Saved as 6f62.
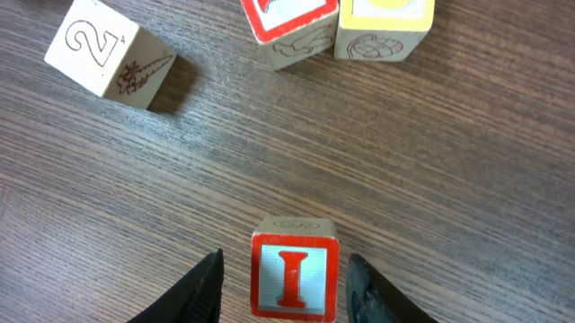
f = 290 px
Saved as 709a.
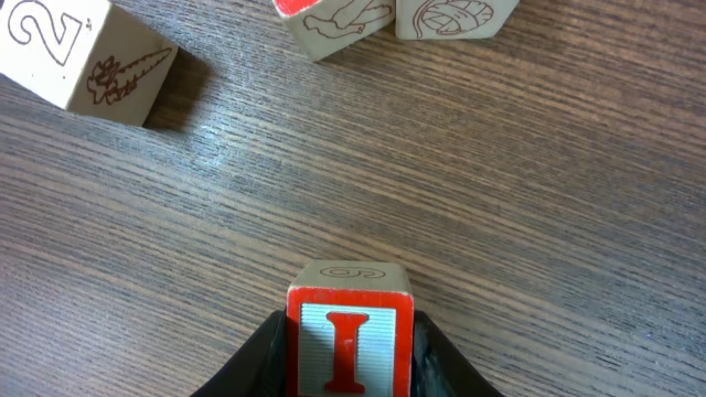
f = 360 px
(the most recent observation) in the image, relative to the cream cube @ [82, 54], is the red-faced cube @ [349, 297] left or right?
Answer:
Right.
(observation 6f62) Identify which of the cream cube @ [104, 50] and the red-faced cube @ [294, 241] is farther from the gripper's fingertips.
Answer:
The cream cube.
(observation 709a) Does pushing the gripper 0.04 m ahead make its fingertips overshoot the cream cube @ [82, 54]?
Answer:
Yep.
